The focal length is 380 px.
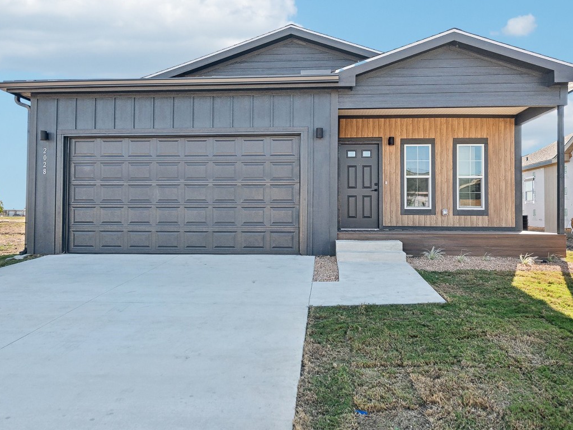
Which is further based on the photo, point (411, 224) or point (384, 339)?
point (411, 224)

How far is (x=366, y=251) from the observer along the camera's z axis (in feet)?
22.3

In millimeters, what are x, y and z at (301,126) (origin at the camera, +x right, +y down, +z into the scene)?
(298, -1724, 7382)

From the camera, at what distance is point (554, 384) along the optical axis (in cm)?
229

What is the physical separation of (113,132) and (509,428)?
7797 mm

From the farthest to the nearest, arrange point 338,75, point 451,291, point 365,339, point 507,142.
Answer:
1. point 507,142
2. point 338,75
3. point 451,291
4. point 365,339

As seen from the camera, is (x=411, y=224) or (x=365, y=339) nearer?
(x=365, y=339)

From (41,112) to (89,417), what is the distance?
7568 millimetres

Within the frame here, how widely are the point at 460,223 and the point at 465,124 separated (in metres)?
2.31

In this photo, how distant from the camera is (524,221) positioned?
35.5 ft

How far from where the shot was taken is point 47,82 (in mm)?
7374

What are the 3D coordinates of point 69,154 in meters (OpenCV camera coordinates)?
(-4.41, -1.23, 7.67)

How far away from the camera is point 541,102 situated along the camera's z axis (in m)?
7.32

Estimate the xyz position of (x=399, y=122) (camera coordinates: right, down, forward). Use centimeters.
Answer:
(266, -218, 897)

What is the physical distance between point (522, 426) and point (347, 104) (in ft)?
21.2

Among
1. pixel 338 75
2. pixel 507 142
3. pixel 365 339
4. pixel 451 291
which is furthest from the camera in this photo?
pixel 507 142

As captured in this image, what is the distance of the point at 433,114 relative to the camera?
346 inches

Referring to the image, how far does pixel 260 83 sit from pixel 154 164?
2645 millimetres

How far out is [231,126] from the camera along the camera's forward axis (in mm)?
7462

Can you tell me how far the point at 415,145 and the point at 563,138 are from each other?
9.21ft

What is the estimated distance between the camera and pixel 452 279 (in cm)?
535

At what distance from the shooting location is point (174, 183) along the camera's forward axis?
24.8ft
